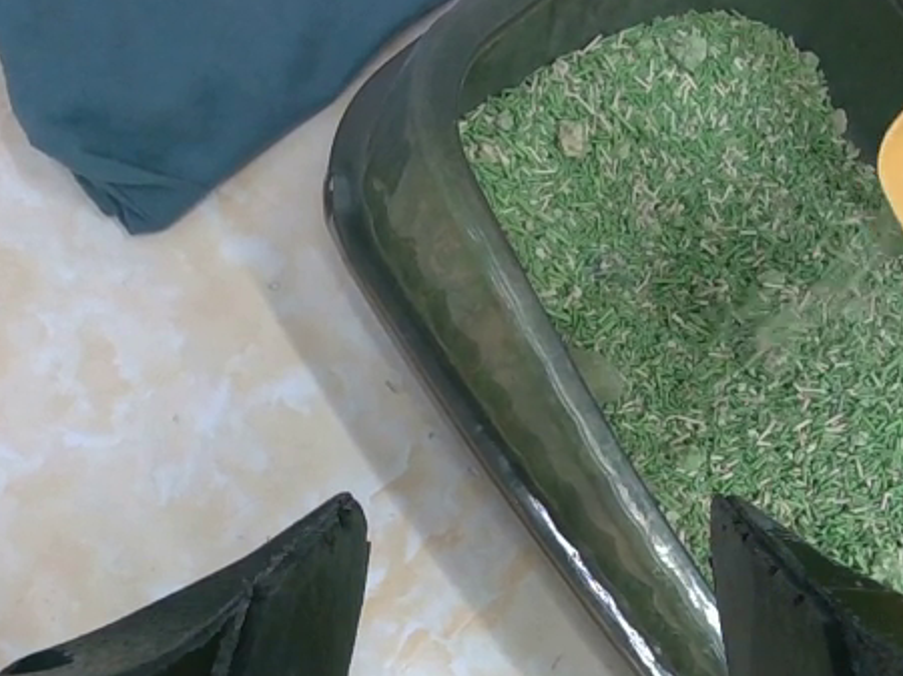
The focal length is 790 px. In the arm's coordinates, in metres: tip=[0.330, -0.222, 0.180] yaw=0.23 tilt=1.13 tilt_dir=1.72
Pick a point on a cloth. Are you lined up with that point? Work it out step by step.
Cloth: pixel (165, 55)
Going straight down, the gripper lands at: (471, 569)
Error right in the image ~ -0.122 m
Error up in the image ~ 0.185 m
Image right, in the arm's axes = (cos(yaw), sin(yaw)) = (cos(0.23), sin(0.23)) = (0.974, 0.228)
Image up, in the arm's axes = (-sin(yaw), cos(yaw)) = (-0.228, 0.974)
Move = error right * image right + error up * image up = -0.122 * (0.974, 0.228) + 0.185 * (-0.228, 0.974) = (-0.161, 0.152) m
Goal = tip + move = (0.330, -0.222) + (-0.161, 0.152) = (0.169, -0.070) m
Length of the move = sqrt((-0.161)**2 + 0.152**2) = 0.221 m
Lined up (within 0.02 m)? 0.221 >= 0.02, so no
